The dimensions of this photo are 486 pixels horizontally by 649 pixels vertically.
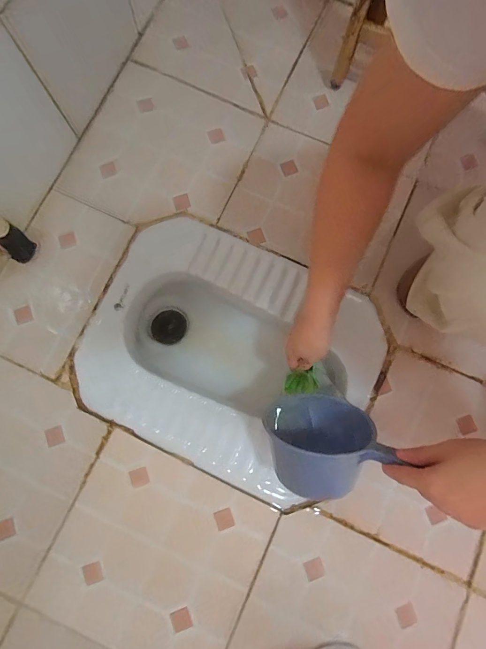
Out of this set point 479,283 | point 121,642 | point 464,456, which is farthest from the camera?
point 121,642

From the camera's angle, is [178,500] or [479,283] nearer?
[479,283]

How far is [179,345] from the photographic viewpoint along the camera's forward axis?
722mm

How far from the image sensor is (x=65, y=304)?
0.586 m

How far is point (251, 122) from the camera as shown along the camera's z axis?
2.127ft

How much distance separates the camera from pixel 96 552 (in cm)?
51.3

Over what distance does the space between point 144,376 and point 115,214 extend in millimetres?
297

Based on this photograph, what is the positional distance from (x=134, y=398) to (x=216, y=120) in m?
0.540

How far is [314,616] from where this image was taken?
0.503m

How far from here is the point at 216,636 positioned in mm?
496

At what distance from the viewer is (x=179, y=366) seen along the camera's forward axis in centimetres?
68.5

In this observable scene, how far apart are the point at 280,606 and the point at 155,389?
1.237ft

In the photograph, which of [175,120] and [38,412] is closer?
[38,412]

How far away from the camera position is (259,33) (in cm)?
66.0

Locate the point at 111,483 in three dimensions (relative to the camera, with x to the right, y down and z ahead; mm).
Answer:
(-207, 251, 532)

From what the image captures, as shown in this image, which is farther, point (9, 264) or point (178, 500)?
point (9, 264)

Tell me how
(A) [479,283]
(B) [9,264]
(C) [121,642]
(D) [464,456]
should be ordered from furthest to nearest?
(B) [9,264], (C) [121,642], (D) [464,456], (A) [479,283]

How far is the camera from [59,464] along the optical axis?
1.764 feet

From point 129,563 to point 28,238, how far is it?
55.6cm

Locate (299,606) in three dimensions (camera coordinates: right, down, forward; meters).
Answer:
(0.084, 0.419, 0.504)

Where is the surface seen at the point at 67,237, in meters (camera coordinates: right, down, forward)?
(-0.312, -0.154, 0.601)

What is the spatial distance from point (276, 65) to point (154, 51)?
23.7 centimetres

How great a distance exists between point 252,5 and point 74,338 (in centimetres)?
72.7
